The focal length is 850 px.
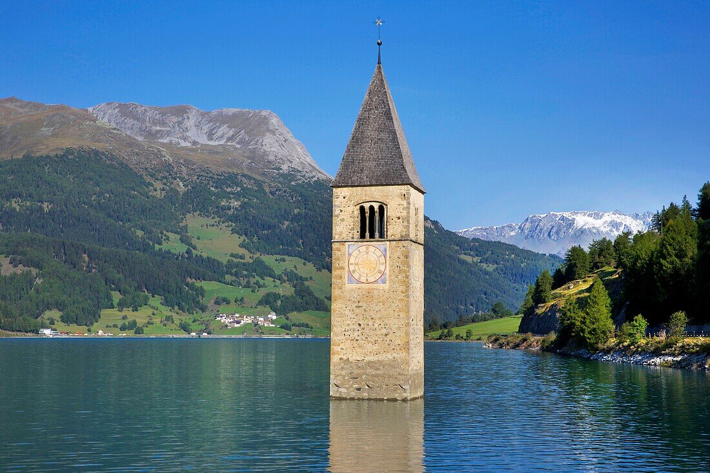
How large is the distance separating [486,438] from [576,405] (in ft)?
56.7

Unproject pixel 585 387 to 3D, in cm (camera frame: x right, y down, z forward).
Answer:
(1896, 1241, 7006)

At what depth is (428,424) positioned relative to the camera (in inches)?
1836

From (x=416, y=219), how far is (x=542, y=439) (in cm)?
1766

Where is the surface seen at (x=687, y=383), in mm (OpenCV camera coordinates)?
(26483, 11713, 67875)

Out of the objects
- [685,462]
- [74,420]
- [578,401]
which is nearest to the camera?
[685,462]

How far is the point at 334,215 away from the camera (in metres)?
53.0

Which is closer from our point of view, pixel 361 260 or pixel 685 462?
pixel 685 462

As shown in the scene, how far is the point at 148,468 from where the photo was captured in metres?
34.5

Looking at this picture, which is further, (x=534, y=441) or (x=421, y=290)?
(x=421, y=290)

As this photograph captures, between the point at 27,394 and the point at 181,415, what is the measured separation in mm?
21482

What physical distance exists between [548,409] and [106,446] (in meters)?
29.0

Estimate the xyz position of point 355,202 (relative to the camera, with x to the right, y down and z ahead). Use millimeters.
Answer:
(60, -2085, 52969)

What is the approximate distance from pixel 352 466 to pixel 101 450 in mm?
12171

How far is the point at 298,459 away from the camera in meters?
36.8

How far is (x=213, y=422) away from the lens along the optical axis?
4888 cm

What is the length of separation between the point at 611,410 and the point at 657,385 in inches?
609

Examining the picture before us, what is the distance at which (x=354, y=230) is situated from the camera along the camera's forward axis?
5281 cm

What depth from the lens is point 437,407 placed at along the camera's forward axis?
54781mm

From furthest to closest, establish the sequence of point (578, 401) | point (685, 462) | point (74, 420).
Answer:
1. point (578, 401)
2. point (74, 420)
3. point (685, 462)

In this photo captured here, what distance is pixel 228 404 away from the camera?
5897cm

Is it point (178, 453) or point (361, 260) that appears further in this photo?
point (361, 260)

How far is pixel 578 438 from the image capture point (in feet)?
141
